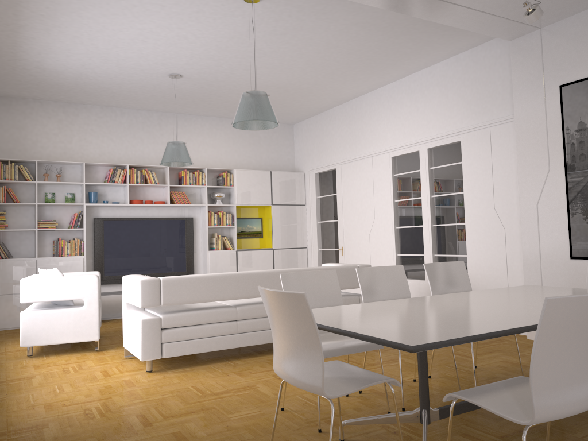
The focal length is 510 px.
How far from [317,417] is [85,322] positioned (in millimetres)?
3294

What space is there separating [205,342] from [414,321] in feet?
8.97

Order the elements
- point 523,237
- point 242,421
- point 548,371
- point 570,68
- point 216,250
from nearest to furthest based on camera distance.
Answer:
point 548,371 → point 242,421 → point 570,68 → point 523,237 → point 216,250

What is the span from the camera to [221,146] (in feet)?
31.4

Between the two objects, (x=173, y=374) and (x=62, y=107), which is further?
(x=62, y=107)

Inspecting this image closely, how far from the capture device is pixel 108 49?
6.09 m

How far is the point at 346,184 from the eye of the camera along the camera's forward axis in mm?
8771

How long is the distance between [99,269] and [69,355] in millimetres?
2865

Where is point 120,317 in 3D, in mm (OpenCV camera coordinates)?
(-2768, 1712, 8114)

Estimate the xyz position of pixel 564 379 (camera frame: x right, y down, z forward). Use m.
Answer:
(1.02, 0.64, 1.91)

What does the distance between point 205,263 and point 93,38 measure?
4.37 m

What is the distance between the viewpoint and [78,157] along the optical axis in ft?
27.2

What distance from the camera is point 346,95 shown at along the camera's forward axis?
837 centimetres

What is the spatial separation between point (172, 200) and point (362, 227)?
129 inches

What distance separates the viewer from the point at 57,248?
7.77m

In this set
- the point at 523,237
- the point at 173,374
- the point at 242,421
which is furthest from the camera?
the point at 523,237

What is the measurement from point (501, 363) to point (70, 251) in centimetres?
627

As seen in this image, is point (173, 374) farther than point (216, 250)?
No

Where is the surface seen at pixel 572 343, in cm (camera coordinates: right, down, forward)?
(104, 50, 191)

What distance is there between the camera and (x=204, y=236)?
29.5 ft

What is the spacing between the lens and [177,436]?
306cm

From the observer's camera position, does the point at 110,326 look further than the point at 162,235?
No

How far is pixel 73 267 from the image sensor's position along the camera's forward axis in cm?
780
